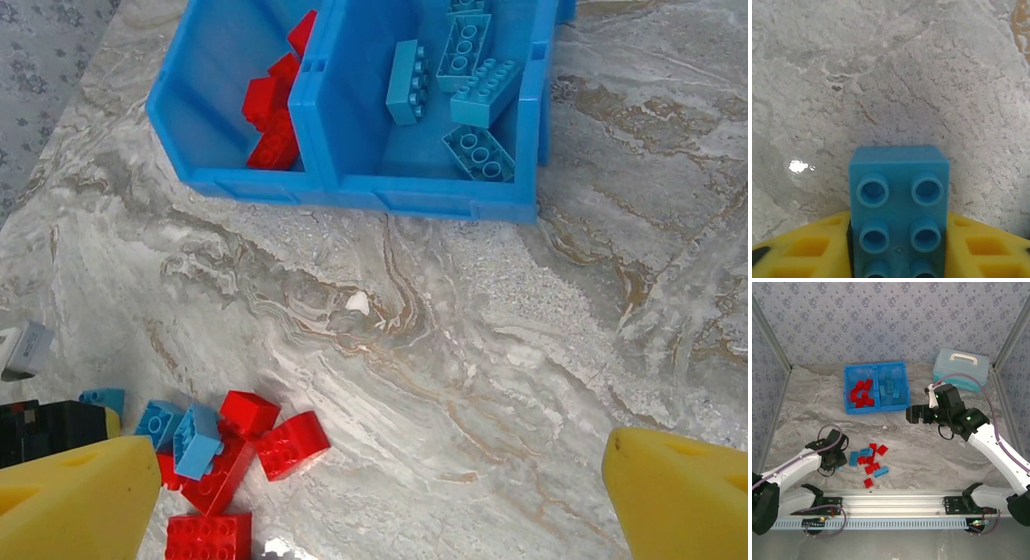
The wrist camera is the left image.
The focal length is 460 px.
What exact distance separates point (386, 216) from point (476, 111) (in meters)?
0.109

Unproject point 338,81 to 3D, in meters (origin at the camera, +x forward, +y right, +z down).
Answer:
(0.320, -0.026, -0.140)

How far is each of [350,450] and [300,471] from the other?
0.045m

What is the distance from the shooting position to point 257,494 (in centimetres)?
35.1

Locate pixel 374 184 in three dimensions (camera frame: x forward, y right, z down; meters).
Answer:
(0.330, -0.001, -0.069)

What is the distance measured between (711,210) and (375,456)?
0.283 metres

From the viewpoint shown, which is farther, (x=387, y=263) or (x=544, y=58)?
(x=387, y=263)

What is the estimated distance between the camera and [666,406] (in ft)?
0.900

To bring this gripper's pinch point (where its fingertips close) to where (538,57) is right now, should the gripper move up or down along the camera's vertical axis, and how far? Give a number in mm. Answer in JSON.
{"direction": "up", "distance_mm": 161}

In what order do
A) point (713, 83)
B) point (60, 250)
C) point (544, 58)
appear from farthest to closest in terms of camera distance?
1. point (60, 250)
2. point (713, 83)
3. point (544, 58)

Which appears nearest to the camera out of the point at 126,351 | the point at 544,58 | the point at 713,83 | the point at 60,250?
the point at 544,58

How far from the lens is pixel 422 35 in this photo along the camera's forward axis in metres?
0.426

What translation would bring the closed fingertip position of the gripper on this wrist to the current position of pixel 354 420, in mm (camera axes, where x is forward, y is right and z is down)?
(249, -17, 70)

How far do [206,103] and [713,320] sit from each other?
0.424 m

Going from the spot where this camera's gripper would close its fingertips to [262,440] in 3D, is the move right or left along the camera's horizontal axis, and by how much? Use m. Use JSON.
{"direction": "left", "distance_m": 0.086}

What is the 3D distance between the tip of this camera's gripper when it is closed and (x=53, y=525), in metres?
0.055

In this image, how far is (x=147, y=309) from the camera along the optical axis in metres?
0.451

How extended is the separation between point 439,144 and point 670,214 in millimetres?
178

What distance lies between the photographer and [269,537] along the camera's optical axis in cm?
33.7

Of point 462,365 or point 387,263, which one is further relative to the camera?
point 387,263

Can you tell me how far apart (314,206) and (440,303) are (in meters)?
0.135

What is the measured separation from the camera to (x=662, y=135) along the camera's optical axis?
0.325 metres

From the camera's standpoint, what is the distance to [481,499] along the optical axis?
11.62 inches

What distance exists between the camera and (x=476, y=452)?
305 mm

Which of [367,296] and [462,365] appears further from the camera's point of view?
[367,296]

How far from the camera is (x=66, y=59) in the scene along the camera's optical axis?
662 mm

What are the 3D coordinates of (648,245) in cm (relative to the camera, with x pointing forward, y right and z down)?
(30.6, 18.5, -2.4)
